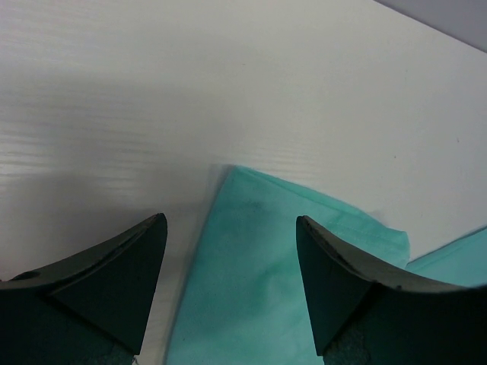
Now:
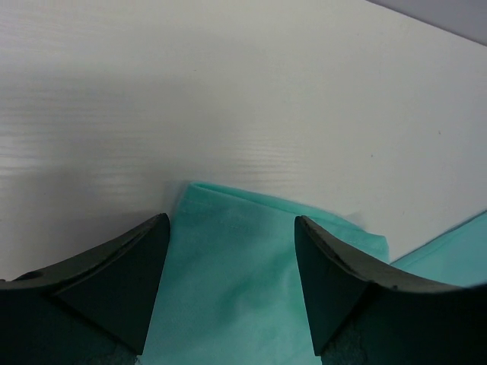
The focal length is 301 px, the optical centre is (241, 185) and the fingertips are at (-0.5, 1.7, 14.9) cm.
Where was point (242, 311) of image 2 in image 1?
[272, 294]
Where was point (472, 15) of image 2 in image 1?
out of view
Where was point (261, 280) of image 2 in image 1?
[291, 263]
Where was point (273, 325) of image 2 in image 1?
[300, 309]
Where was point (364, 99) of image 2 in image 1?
[385, 104]
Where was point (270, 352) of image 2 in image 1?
[295, 337]
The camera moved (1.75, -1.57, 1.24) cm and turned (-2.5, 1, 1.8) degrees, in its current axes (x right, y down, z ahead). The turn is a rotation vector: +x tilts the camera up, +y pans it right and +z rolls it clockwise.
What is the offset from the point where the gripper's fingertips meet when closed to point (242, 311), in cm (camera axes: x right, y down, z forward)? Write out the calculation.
In image 1: (272, 294)
Lens distortion: small
Corrected for the turn = (272, 294) rotated by (2.5, -1, -1.8) degrees = (269, 278)
Disparity in y = 278 - 311 = -33 px
Pixels from centre = 278 - 185 = 93 px
Depth = (focal length * move down - pixels from centre * move ahead) / disparity = (301 * (-1.57) - 93 * 1.24) / (-33) = (-472.57 - 115.32) / (-33) = -587.89 / (-33) = 17.8 cm
Right of the camera = (x - centre x) * depth / focal length = (242 - 241) * 17.8 / 301 = 0.1 cm
Down from the camera = (y - centre y) * depth / focal length = (311 - 185) * 17.8 / 301 = 7.5 cm
Offset = (right, down, depth) - fingertips = (0.1, 7.5, 17.8) - (-0.5, 1.7, 14.9) = (0.6, 5.8, 2.9) cm
Between the fingers? no
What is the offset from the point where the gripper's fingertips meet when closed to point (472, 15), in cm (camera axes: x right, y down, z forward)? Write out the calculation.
In image 1: out of view, so can't triangulate
Depth by eye: about 24.5 cm
Right of the camera: about 19.0 cm
Down from the camera: about -14.1 cm
Offset = (right, down, depth) - fingertips = (19.0, -14.1, 24.5) - (-0.5, 1.7, 14.9) = (19.5, -15.8, 9.6) cm
Between the fingers? no
